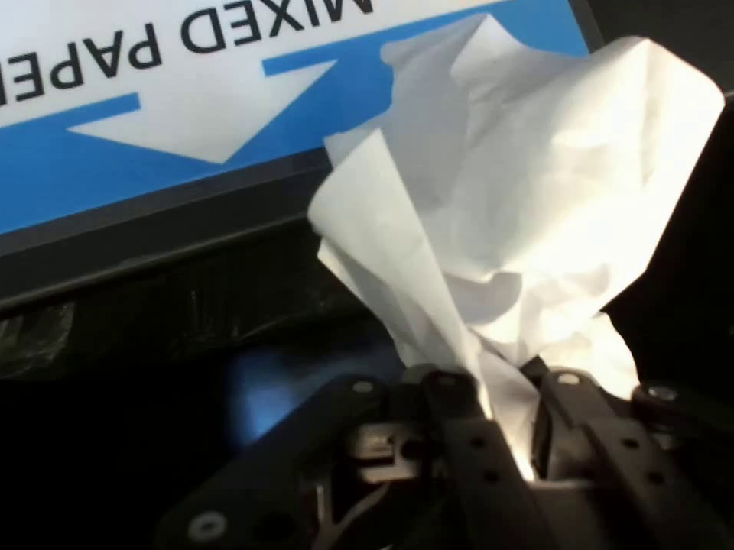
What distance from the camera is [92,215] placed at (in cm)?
19.0

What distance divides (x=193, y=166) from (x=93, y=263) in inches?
1.79

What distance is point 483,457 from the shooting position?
89mm

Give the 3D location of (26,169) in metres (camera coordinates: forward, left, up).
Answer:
(0.191, 0.114, 0.035)

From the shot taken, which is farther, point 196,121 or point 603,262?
point 196,121

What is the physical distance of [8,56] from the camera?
0.20 m

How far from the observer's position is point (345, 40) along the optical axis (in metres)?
0.20

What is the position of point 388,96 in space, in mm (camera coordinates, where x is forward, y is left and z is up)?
(199, -8, 63)

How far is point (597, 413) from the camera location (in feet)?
0.36

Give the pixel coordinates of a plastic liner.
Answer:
(28, 335)

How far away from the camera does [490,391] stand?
126 mm

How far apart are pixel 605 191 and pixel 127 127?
0.16 meters

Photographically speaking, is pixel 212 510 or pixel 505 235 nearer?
pixel 212 510

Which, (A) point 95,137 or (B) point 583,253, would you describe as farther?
(A) point 95,137

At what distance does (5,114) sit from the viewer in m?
0.20

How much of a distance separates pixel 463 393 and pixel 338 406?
2.6cm

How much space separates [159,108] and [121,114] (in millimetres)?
13

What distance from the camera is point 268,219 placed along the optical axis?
0.631 ft

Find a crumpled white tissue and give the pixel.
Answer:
(525, 167)
